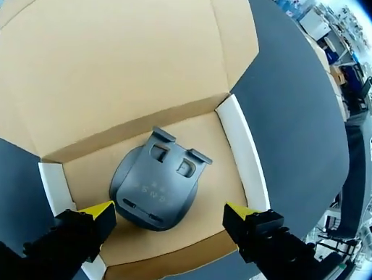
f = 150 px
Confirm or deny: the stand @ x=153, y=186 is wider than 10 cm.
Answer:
No.
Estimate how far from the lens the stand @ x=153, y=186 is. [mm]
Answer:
129
